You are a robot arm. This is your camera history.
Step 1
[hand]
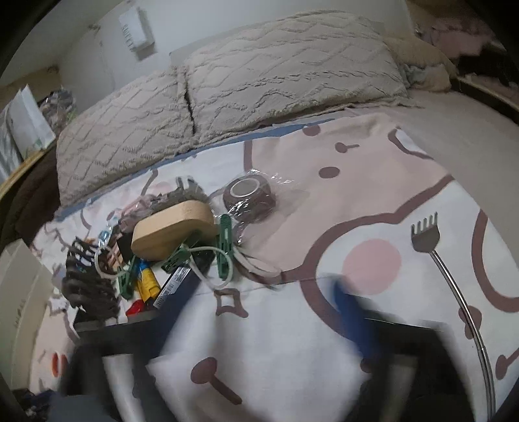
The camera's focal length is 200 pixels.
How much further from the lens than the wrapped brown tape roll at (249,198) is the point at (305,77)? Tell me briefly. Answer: About 222 mm further away.
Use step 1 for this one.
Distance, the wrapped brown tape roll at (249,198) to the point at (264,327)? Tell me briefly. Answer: It's about 109 mm.
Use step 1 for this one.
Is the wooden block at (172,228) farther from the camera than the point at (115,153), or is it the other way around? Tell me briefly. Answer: The point at (115,153) is further away.
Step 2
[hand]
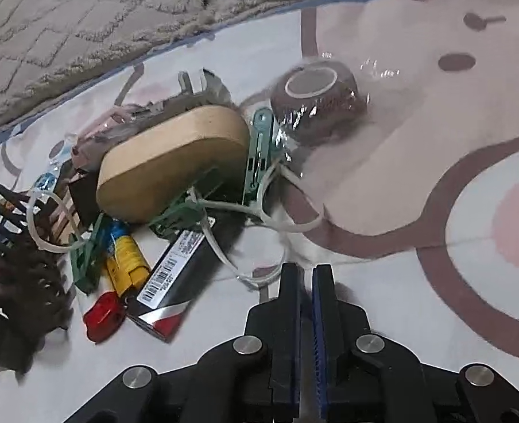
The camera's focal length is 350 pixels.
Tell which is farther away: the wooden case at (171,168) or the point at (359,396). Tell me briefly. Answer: The wooden case at (171,168) is the more distant one.
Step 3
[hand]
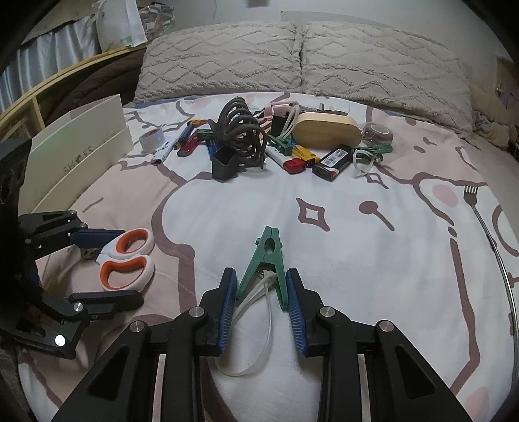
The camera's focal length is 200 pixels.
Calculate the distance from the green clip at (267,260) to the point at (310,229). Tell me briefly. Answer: approx 44 mm
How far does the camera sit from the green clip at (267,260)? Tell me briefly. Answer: It's roughly 119 mm from the lens.
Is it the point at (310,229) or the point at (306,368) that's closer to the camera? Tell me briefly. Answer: Looks like the point at (306,368).
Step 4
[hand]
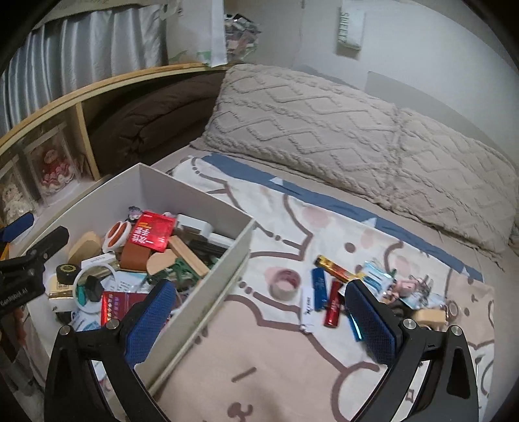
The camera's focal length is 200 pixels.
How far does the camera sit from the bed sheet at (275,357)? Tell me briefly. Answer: 224 mm, roughly.
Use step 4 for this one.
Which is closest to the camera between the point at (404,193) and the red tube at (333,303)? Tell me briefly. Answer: The red tube at (333,303) is closer.
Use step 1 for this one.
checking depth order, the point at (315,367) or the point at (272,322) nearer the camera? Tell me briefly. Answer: The point at (315,367) is closer to the camera.
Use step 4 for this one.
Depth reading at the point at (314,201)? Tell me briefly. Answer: 452 mm, roughly.
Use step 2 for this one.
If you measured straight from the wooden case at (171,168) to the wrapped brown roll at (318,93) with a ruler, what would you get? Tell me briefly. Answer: That's roughly 80 mm.
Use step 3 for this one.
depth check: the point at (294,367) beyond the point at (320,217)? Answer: no
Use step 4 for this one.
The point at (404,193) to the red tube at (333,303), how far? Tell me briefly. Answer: Looks like 458 mm.
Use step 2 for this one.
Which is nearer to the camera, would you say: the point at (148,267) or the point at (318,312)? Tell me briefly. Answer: The point at (318,312) is nearer the lens.
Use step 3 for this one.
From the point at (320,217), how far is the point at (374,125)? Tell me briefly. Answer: About 200 mm.
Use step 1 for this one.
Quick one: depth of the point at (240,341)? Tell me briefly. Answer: About 110 mm from the camera.
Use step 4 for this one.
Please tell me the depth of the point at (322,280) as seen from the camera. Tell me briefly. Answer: The point at (322,280) sits about 313 mm away.
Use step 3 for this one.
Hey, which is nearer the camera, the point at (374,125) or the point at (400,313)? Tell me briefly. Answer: The point at (400,313), it seems.
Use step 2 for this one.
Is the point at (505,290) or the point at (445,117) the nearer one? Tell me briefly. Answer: The point at (505,290) is the nearer one.
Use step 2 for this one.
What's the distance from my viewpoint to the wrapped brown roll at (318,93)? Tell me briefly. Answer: Roughly 167 mm from the viewpoint.
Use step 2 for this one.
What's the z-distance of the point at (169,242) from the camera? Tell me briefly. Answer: 174 mm.
